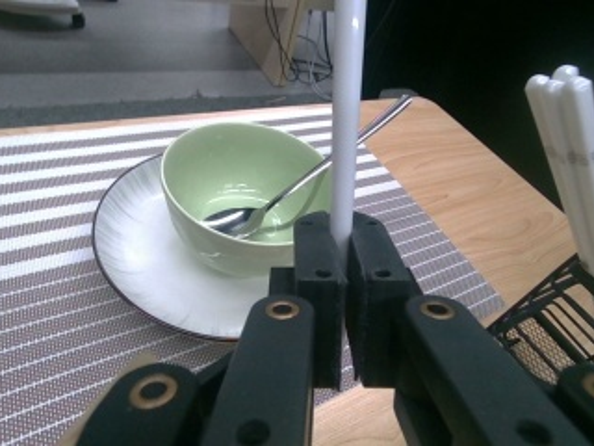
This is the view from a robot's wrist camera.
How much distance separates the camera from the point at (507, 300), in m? About 0.348 m
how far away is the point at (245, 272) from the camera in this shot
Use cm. About 26.3 cm
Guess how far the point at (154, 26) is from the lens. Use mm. About 1765 mm
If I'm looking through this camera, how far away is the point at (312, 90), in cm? About 173.3 cm
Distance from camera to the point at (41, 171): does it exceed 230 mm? Yep
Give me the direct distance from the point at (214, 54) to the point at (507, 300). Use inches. About 66.1 in
